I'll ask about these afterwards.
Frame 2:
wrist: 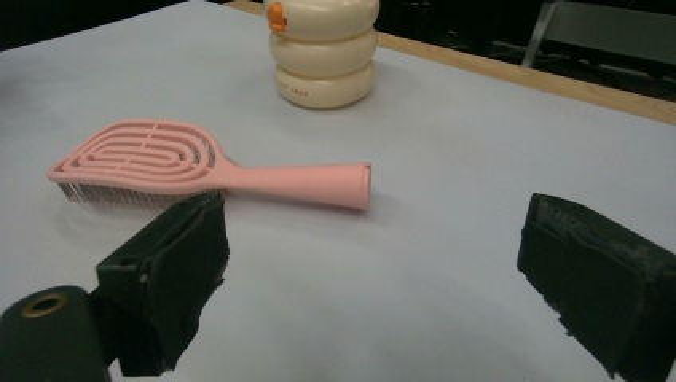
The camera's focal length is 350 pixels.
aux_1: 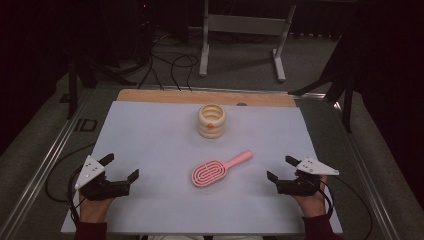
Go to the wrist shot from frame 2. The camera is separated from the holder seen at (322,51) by 295 mm.
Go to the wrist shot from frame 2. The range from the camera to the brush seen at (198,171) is 230 mm.
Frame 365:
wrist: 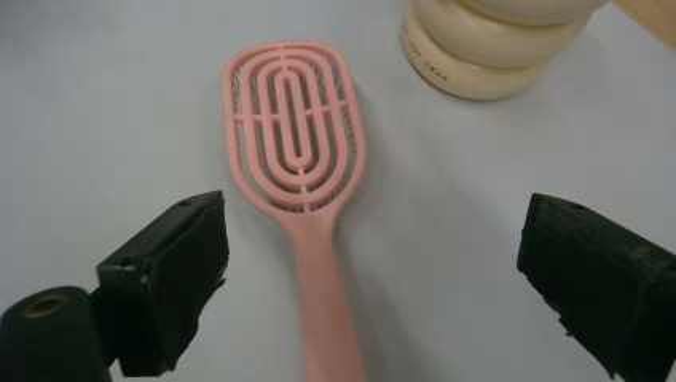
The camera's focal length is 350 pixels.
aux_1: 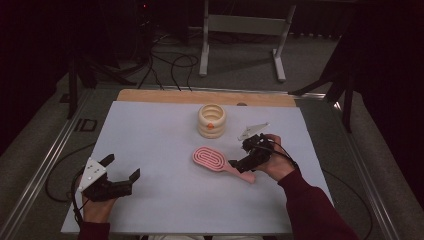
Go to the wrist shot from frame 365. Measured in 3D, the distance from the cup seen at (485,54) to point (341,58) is 81 mm.
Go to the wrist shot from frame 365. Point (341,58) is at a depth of 200 mm.
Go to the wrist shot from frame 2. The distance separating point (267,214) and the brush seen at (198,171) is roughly 53 mm.
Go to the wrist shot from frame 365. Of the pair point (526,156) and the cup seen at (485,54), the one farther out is point (526,156).
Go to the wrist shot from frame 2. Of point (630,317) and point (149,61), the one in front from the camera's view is point (630,317).
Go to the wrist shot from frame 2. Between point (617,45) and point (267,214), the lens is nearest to point (267,214).
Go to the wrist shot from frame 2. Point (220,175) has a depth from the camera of 232 mm.
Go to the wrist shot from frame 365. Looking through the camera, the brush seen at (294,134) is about 190 mm away.
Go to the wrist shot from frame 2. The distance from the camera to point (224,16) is 554 mm.
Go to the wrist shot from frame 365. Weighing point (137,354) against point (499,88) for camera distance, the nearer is point (137,354).
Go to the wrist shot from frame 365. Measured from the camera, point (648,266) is 59 mm away.
